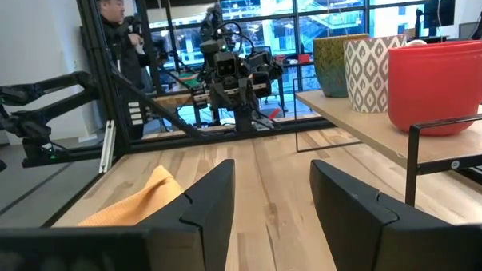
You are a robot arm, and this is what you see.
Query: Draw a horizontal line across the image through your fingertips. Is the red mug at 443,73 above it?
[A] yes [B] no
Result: [A]
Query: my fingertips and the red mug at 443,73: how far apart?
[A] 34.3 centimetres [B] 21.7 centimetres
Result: [B]
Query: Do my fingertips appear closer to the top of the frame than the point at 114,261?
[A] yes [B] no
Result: [A]
